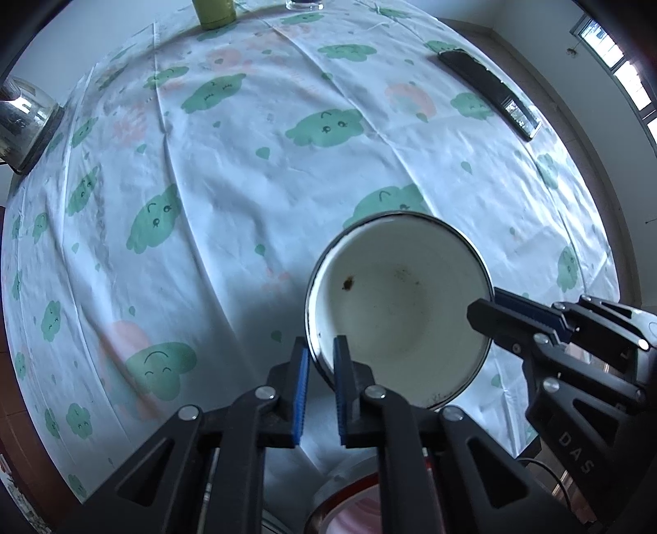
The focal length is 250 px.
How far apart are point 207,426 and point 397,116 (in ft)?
0.829

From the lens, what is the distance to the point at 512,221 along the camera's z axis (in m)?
0.179

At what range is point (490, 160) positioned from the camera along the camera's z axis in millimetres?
185

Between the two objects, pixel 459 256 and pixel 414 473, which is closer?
pixel 414 473

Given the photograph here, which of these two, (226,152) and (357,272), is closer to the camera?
(357,272)

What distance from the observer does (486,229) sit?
17.7cm

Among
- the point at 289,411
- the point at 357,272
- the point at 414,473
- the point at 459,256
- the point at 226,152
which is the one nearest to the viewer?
the point at 414,473

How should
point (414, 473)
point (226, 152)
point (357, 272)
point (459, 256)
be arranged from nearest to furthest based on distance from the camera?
point (414, 473) < point (459, 256) < point (357, 272) < point (226, 152)

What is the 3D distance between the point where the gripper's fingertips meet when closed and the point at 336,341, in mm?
20

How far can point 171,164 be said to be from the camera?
177mm

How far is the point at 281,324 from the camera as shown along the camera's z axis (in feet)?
0.544

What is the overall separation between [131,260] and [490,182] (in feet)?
1.070

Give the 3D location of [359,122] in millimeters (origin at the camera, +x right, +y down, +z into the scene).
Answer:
(33, -136, 184)

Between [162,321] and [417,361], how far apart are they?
18.6cm

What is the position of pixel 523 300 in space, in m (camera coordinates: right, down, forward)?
(0.109, 0.011, 0.103)

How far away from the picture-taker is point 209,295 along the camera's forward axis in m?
0.167

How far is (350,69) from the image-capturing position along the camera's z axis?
192 millimetres

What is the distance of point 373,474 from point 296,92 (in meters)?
0.294

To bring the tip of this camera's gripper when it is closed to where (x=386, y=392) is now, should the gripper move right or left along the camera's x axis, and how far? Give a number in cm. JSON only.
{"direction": "right", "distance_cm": 2.2}

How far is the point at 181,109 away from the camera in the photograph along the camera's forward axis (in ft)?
0.604

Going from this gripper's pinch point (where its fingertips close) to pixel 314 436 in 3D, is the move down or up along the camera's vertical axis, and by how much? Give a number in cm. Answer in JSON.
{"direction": "down", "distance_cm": 7.8}

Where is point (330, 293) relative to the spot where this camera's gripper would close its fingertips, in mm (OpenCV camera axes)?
(5, -27, 18)

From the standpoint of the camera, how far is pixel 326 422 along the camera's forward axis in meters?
0.159

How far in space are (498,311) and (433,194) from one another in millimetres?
113

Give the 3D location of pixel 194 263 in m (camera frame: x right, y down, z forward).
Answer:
(-0.094, -0.013, 0.169)

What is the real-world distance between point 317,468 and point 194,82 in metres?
0.392

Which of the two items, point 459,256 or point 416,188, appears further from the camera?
point 416,188
